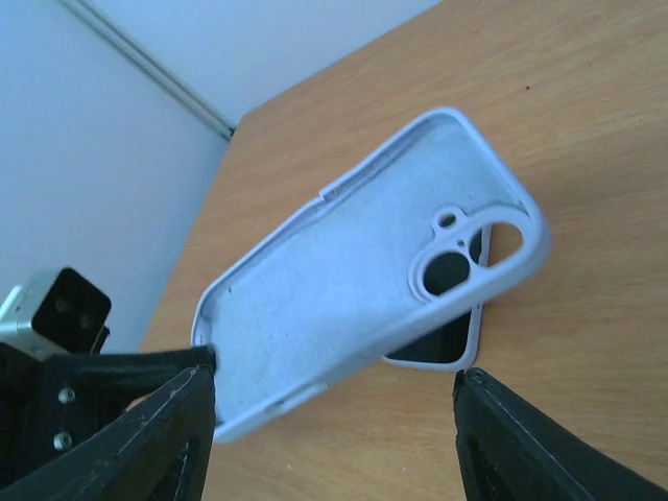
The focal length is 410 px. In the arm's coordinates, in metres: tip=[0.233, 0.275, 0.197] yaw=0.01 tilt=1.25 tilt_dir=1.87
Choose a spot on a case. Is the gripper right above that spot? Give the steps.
Case: at (370, 266)
Where the gripper would land: (575, 499)
Gap right in the image ≈ -0.006 m
Gap up in the image ≈ 0.056 m
Image right, in the arm's axes = (cos(yaw), sin(yaw)) = (cos(0.01), sin(0.01)) = (1.000, 0.010)
Image up, in the arm's axes = (-sin(yaw), cos(yaw)) = (-0.010, 1.000)
Move = gap right × image right + gap up × image up = -0.006 × (1.000, 0.010) + 0.056 × (-0.010, 1.000) = (-0.007, 0.056) m
Target = tip + move = (0.233, 0.275) + (-0.007, 0.056) = (0.226, 0.331) m
Distance to move = √((-0.007)² + 0.056²) = 0.056 m
Lined up (within 0.02 m)? 0.056 ≥ 0.02, so no
